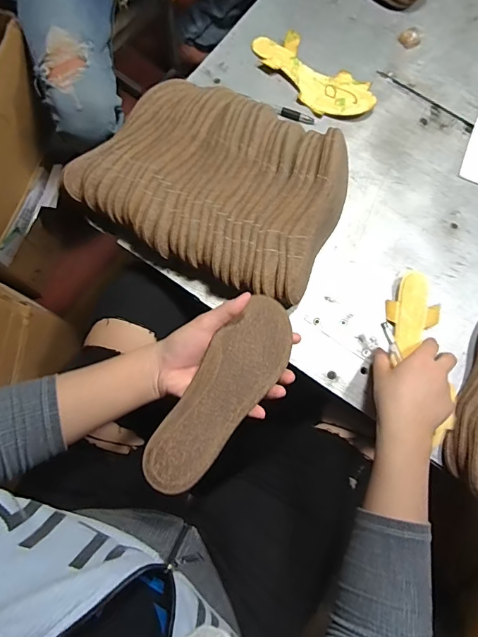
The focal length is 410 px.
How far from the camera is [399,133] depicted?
606 mm

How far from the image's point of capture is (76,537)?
27.7cm

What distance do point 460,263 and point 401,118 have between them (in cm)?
23.4

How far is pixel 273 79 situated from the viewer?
0.629 meters

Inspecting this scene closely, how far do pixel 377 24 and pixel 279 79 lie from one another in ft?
0.632

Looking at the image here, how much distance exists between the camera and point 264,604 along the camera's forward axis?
48.0 cm

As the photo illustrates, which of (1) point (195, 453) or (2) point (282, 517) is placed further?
(2) point (282, 517)

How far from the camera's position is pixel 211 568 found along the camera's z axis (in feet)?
1.505

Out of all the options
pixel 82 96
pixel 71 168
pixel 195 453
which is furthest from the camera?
pixel 82 96

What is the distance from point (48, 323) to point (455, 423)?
0.658m

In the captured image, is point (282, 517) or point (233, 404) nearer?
point (233, 404)

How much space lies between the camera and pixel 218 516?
20.86 inches

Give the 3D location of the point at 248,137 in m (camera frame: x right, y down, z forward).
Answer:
(0.012, -0.224, 0.514)

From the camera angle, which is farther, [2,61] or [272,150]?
[2,61]

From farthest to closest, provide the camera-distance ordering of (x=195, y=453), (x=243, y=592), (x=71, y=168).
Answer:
(x=71, y=168) > (x=243, y=592) > (x=195, y=453)

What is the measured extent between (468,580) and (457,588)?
0.092ft

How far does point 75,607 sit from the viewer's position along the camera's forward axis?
0.206 metres

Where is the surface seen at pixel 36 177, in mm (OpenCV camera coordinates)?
(-400, -279, 818)

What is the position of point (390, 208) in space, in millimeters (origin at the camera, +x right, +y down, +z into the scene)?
(211, -154, 579)

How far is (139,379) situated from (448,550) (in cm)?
82.2

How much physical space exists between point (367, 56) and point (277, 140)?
0.269 m

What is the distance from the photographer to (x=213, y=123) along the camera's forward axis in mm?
524

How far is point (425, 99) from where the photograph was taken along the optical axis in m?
0.627
